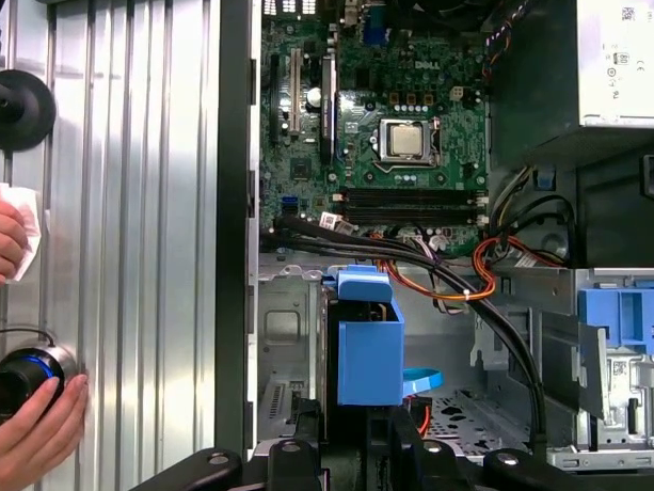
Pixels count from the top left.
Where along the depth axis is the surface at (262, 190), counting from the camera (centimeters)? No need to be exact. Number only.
43
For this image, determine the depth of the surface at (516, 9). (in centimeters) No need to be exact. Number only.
40
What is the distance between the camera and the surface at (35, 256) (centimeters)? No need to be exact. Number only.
43
